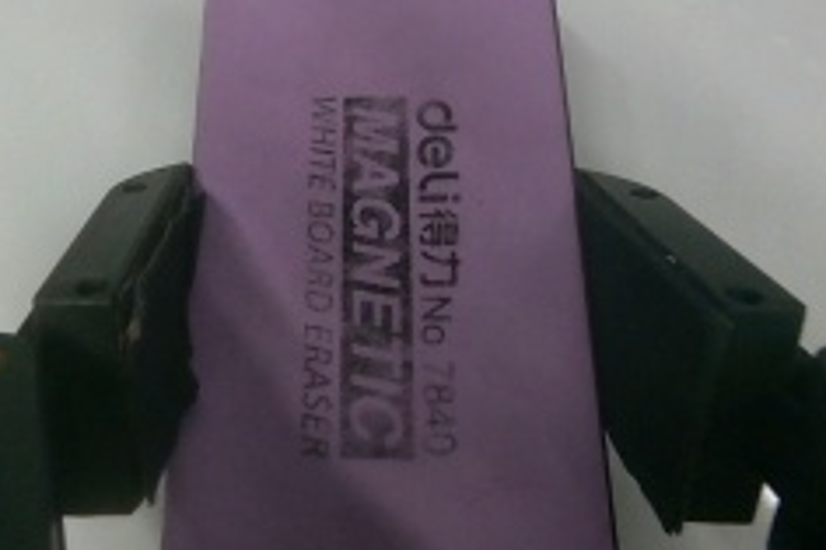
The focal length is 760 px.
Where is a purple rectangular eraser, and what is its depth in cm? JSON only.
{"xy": [390, 478], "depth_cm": 7.6}
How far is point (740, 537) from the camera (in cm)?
10.8
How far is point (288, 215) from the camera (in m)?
0.086
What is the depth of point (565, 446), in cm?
7.6
